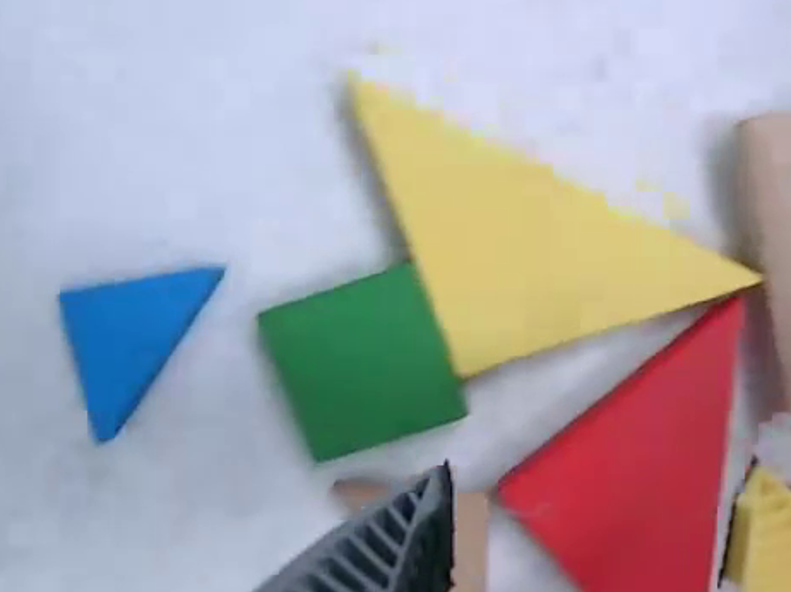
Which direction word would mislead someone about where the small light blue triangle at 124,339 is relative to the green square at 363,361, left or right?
Right
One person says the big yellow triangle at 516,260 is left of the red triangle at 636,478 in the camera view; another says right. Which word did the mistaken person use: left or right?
Right
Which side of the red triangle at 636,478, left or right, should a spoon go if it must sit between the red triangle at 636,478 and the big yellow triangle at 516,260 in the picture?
Left
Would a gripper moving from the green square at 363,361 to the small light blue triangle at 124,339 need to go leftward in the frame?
Yes
